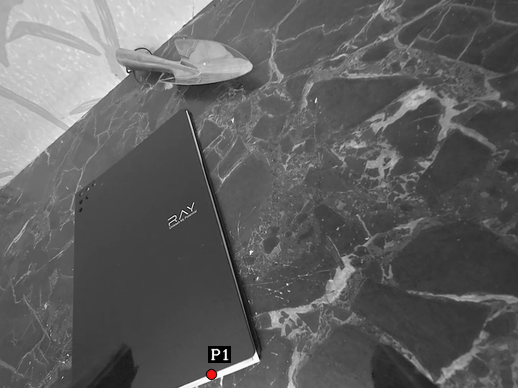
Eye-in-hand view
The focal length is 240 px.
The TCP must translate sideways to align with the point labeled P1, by 3.3 centimeters left.
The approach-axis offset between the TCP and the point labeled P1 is 7.7 centimeters.
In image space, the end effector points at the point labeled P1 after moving down.
